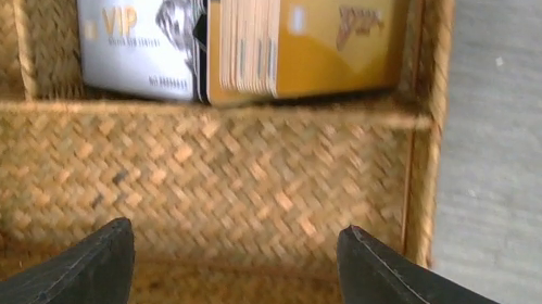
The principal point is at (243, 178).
Along the camera's axes (x right, y down, z forward), how many cm is the white VIP card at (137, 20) from the gripper's fingertips in x, in y, and in z? Make each value positive if it lies on that axis's positive side of the fingertips.
(-4.4, -8.7, 5.7)

